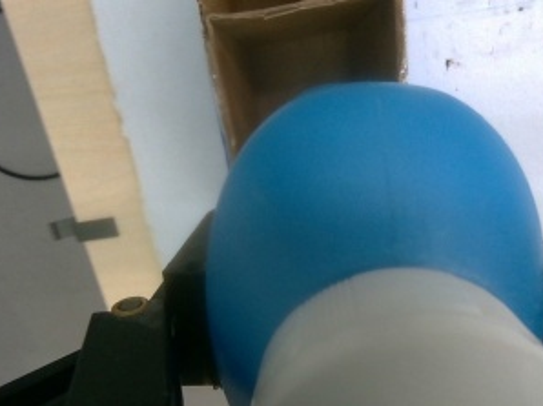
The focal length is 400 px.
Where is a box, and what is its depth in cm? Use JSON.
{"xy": [265, 57], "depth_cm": 34.9}
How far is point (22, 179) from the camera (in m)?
1.066
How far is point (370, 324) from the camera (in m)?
0.060
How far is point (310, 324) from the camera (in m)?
0.066
